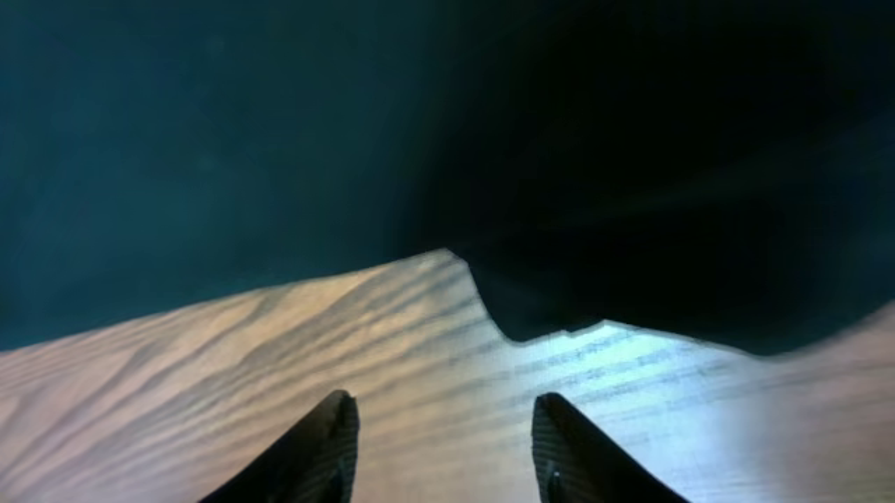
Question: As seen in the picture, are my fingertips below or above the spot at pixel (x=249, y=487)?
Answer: above

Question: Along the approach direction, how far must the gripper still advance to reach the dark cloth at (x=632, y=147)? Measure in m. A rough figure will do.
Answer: 0.03 metres

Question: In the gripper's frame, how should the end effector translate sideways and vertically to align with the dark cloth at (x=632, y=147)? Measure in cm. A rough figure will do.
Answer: 4 centimetres to the right / 5 centimetres up

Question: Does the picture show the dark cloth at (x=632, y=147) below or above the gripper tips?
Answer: above

